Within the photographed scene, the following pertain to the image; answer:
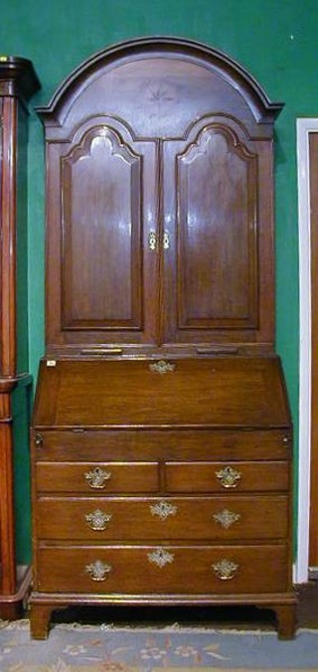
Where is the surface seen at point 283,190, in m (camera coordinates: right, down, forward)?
(0.55, -0.64, 2.57)

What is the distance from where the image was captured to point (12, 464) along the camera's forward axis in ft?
7.43

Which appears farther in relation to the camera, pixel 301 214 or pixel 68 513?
pixel 301 214

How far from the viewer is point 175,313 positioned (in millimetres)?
2408

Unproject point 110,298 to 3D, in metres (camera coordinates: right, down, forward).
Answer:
(-0.20, -0.15, 2.41)

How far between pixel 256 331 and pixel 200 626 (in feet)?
3.84

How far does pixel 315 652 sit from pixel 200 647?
412 mm

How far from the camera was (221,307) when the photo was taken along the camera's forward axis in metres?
2.41

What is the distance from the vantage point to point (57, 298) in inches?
94.8

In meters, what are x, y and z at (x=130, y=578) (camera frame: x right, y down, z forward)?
(-0.10, 0.88, 2.14)

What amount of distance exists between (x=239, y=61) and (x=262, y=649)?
2.36 metres

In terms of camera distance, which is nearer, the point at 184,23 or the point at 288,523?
the point at 288,523

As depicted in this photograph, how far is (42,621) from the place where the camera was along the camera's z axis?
7.09ft

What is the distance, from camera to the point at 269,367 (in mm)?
2344

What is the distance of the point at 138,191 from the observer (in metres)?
2.40

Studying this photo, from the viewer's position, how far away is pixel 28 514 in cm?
257

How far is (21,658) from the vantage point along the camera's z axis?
6.82ft

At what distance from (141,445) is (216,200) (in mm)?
1038

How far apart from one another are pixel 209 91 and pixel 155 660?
2.17 m

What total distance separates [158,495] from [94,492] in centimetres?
23
